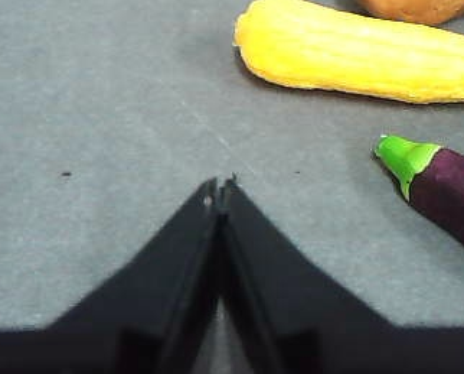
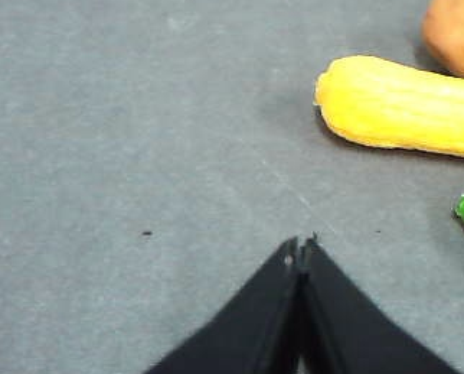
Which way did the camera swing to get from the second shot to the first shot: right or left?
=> right
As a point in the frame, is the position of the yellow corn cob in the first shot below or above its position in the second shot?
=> above
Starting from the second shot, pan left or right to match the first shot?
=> right
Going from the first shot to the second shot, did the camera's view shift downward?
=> no
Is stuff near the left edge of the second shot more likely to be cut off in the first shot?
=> yes
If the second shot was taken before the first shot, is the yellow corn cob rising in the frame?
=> yes
